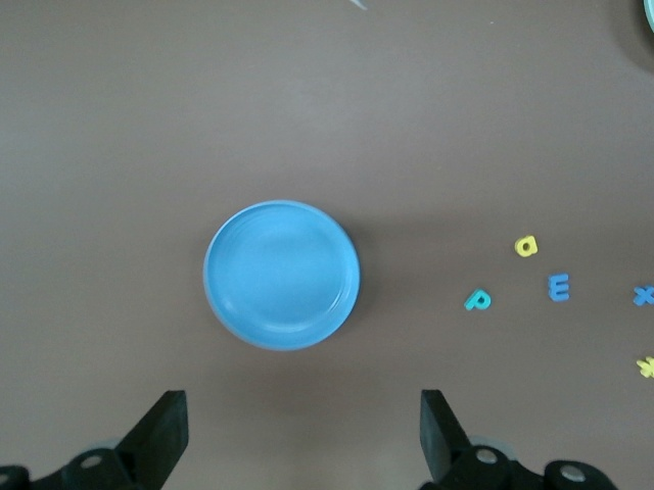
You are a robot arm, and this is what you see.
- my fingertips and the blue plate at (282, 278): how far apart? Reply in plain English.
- Straight-line range from the fingertips to the blue plate at (282, 278): 36.5 cm.
